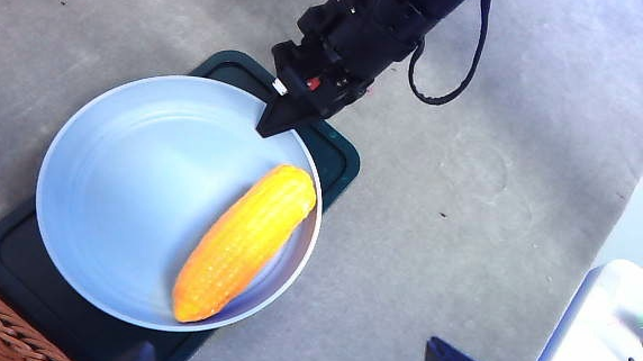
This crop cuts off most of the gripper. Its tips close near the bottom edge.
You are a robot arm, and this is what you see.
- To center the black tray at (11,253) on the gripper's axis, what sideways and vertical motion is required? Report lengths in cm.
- The alignment correction needed for the black tray at (11,253) in the tool frame is 19.8 cm to the left and 7.0 cm down.
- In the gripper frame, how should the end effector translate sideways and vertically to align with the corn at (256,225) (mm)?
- The in-plane displacement from the gripper axis to the corn at (256,225) amounts to 25 mm to the left and 49 mm down.
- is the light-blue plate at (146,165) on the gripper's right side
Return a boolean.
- False
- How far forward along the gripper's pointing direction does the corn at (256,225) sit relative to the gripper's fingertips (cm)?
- In the gripper's forward direction, the gap from the tips to the corn at (256,225) measures 22.8 cm.
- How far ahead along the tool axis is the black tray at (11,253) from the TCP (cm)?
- The forward distance from the fingertips along the tool axis to the black tray at (11,253) is 22.8 cm.
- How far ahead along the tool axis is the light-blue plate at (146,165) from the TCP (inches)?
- The remaining forward travel before the fingers are even with the light-blue plate at (146,165) is 11.2 in.
